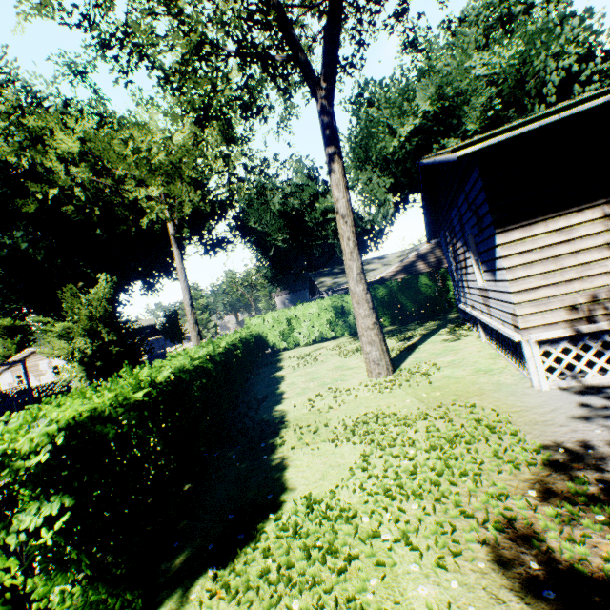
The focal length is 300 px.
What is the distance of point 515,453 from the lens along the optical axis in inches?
162

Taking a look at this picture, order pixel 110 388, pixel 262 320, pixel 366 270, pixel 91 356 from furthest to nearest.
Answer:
1. pixel 366 270
2. pixel 262 320
3. pixel 91 356
4. pixel 110 388

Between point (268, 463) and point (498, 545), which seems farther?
point (268, 463)

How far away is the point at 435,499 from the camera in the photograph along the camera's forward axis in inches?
143

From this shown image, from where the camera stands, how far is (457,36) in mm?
27219

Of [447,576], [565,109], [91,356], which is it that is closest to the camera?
[447,576]

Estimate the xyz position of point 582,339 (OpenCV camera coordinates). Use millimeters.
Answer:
(5078, 636, 5574)

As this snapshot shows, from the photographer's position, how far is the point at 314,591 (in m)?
2.87

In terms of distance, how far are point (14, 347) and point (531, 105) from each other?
7037 centimetres

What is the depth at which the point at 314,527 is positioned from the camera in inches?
142

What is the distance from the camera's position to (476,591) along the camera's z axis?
2.51 metres

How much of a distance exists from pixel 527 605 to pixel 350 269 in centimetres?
788

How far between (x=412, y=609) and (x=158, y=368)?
4515mm

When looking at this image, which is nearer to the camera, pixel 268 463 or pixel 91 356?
pixel 268 463

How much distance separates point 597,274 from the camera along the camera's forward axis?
5.37 m

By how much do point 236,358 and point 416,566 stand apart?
33.0 ft

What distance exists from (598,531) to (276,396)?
832 centimetres

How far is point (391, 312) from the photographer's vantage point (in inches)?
784

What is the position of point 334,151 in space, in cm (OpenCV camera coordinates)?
(89, -470, 931)

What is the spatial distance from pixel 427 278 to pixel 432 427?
15788 mm

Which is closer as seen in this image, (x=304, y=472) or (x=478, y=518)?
(x=478, y=518)

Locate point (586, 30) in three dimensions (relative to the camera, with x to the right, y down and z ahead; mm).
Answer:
(17949, -17463, 19438)

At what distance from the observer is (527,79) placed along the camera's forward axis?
21547 millimetres
